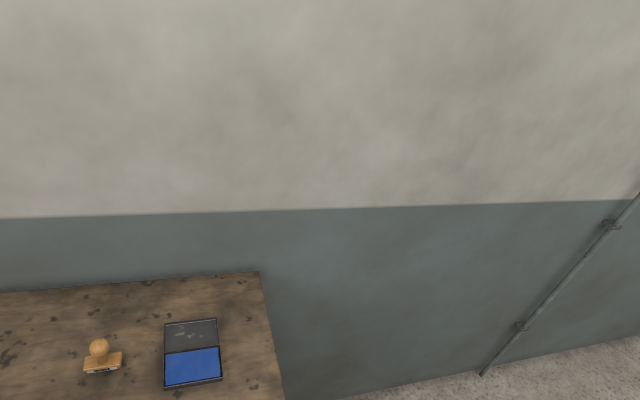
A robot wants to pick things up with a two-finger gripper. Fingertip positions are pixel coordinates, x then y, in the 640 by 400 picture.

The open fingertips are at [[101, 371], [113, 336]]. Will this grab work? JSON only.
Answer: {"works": true}

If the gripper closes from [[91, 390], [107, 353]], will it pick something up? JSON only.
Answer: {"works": false, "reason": "finger_hits_object"}

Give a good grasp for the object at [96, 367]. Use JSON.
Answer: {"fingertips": [[85, 353], [115, 347]]}

